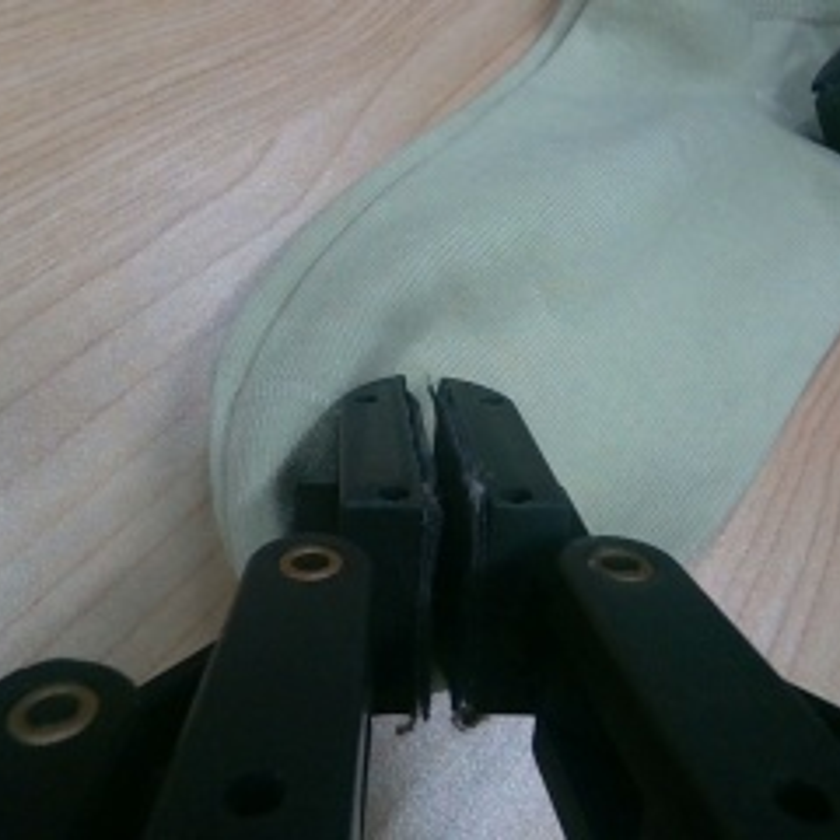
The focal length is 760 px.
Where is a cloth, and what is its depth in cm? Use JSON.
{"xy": [610, 253], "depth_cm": 12.4}
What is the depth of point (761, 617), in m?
0.12
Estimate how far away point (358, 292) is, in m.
0.10
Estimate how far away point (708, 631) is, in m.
0.06
